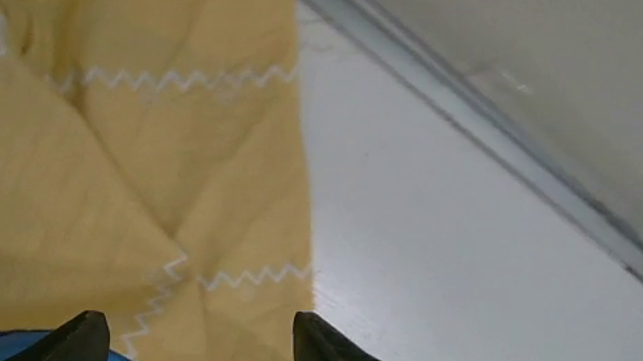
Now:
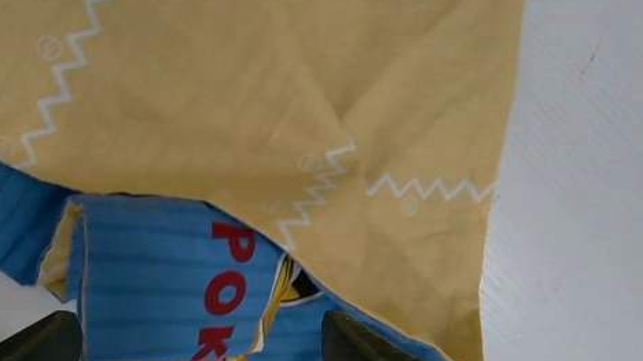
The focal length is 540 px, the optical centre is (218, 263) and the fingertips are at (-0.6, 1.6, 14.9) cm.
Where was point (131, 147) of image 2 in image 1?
out of view
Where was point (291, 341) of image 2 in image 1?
out of view
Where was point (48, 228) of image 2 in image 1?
out of view
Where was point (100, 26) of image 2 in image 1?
out of view
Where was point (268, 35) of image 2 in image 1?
[97, 184]
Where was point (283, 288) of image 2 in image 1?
out of view
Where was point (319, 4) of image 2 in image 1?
[140, 149]
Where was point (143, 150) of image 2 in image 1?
[8, 289]
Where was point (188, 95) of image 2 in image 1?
[40, 240]
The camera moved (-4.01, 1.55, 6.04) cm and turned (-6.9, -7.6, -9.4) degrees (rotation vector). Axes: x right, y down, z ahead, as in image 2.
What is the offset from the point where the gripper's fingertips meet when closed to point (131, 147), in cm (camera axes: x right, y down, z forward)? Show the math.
Same point in image 1: out of view, so can't triangulate
Depth ≈ 25.6 cm
Right of the camera = (x - centre x) × depth / focal length = (131 - 218) × 25.6 / 540 = -4.1 cm
Down from the camera = (y - centre y) × depth / focal length = (147 - 263) × 25.6 / 540 = -5.5 cm
Offset = (right, down, depth) - fingertips = (-4.1, -5.5, 25.6) - (-0.6, 1.6, 14.9) = (-3.5, -7.1, 10.7) cm
Between the fingers? no
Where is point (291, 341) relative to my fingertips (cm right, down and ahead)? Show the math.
Same point in image 1: out of view, so can't triangulate
Depth ≈ 30.1 cm
Right of the camera = (x - centre x) × depth / focal length = (291 - 218) × 30.1 / 540 = 4.1 cm
Down from the camera = (y - centre y) × depth / focal length = (341 - 263) × 30.1 / 540 = 4.3 cm
Offset = (right, down, depth) - fingertips = (4.1, 4.3, 30.1) - (-0.6, 1.6, 14.9) = (4.7, 2.7, 15.2) cm
Between the fingers? no
